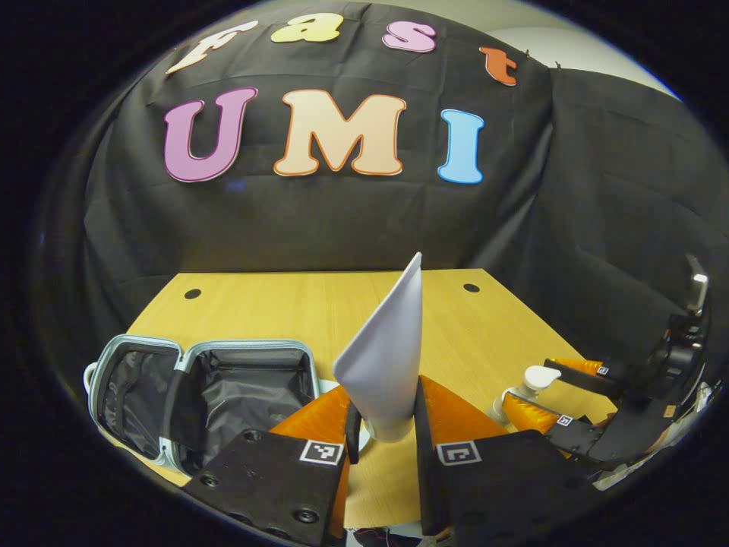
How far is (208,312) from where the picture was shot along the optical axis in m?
0.503

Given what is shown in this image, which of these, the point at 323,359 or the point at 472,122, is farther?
the point at 472,122

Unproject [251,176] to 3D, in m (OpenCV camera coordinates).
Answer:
(-0.302, -0.285, 0.543)

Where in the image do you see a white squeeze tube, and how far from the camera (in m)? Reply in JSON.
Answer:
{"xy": [386, 357], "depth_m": 0.080}

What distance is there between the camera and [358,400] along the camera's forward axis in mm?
84

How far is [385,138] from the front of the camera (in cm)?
55.8

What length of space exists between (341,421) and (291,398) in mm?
281

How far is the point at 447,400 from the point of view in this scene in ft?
0.328

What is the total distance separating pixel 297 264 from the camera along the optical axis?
716mm

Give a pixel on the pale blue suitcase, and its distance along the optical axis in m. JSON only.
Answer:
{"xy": [203, 395], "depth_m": 0.285}

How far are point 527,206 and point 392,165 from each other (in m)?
0.551

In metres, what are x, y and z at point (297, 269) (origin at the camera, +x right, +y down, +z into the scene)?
(-0.206, -0.015, 0.724)

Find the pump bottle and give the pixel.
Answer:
(525, 391)

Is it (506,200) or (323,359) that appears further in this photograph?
(506,200)

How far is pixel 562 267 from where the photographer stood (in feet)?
2.485

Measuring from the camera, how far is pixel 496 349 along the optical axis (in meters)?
0.433

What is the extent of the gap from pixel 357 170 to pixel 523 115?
67.7 cm

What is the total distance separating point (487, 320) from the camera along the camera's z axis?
53.1cm

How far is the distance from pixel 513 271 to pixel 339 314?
72.4 centimetres
